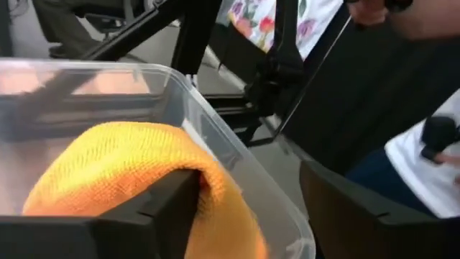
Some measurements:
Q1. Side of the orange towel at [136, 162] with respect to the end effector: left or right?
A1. Left

